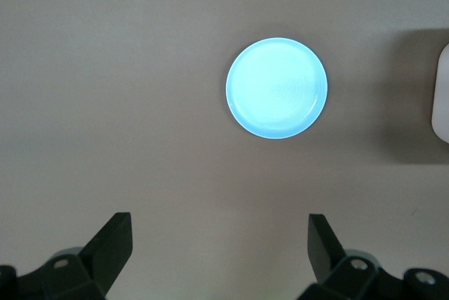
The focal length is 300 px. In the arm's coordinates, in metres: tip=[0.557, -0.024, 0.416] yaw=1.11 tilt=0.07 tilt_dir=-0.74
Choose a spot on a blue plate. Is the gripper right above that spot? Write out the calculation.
Blue plate: at (276, 84)
Spot straight below the gripper: (237, 115)
Offset right in the picture ≈ 0.074 m
Offset up in the picture ≈ 0.057 m
Picture right, in the arm's axes = (cos(yaw), sin(yaw)) = (cos(1.11), sin(1.11)) = (0.445, 0.896)
Picture up, in the arm's axes = (-sin(yaw), cos(yaw)) = (-0.896, 0.445)
Move = offset right × picture right + offset up × picture up = 0.074 × (0.445, 0.896) + 0.057 × (-0.896, 0.445) = (-0.018, 0.092) m
New position = tip + move = (0.557, -0.024) + (-0.018, 0.092) = (0.539, 0.068) m
Distance to move = √((-0.018)² + 0.092²) = 0.094 m
Lined up (within 0.02 m)? 0.094 ≥ 0.02, so no
